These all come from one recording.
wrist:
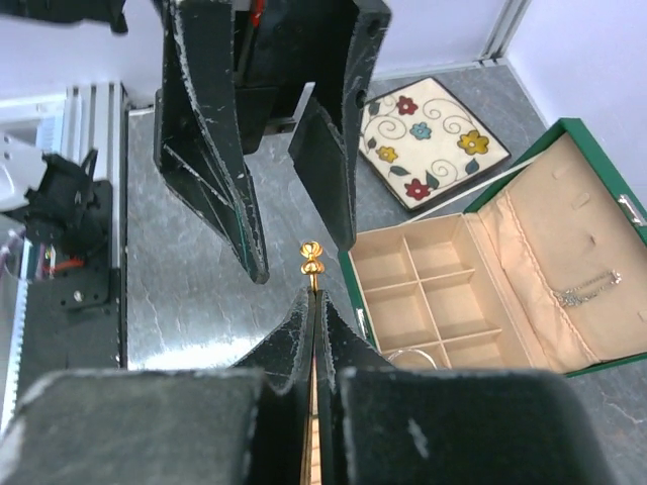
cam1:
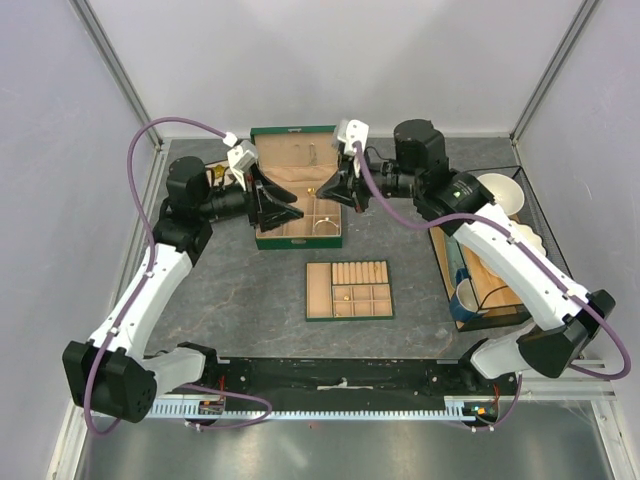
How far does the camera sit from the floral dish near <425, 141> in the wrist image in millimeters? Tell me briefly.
644mm from the camera.
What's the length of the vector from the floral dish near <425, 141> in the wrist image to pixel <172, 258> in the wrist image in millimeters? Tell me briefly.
Roughly 430mm in a straight line.
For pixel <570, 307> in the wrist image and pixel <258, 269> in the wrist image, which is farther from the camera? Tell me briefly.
Pixel <570, 307> in the wrist image is further away.
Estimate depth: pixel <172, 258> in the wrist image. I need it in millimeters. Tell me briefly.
Approximately 548mm.
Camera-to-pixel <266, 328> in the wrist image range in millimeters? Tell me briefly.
Roughly 508mm.
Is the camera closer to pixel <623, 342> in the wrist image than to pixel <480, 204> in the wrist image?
Yep
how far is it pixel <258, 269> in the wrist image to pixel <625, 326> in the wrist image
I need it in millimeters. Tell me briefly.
Around 369mm.
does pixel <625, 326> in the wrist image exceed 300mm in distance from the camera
Yep
